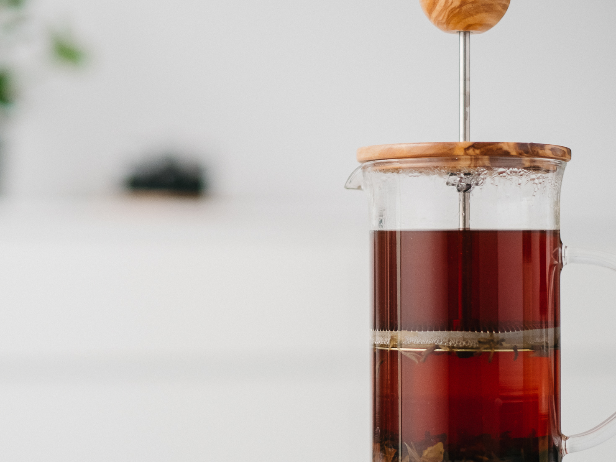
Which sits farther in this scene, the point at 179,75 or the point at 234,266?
the point at 179,75

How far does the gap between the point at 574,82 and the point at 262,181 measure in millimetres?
983

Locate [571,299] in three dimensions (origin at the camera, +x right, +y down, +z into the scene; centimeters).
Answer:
(64, 17, 212)

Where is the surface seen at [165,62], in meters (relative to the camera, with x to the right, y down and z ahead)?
(-0.42, -0.50, 2.56)

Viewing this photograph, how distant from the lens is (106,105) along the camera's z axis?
2539 mm

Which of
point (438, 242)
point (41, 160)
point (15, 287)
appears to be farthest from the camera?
point (41, 160)

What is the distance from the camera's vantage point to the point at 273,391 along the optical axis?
6.83ft

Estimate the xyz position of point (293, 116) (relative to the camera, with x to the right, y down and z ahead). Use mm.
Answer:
(-44, -340, 2577)

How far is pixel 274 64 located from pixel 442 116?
0.53 meters

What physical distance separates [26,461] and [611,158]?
6.11 feet

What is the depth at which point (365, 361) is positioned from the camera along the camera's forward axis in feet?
7.01

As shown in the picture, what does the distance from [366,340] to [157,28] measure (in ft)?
3.77

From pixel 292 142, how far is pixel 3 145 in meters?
0.82

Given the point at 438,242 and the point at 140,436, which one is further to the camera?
the point at 140,436

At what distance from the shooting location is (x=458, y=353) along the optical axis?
588 millimetres

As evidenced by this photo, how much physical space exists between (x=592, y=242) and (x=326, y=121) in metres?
0.86

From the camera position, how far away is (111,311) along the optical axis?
6.75 ft

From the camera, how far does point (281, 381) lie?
2.08m

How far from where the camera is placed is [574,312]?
212 centimetres

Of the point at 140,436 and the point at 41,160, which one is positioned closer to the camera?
the point at 140,436

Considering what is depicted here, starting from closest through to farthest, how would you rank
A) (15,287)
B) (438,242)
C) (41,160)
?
(438,242) → (15,287) → (41,160)

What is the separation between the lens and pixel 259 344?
6.82 ft

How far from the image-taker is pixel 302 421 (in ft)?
6.84
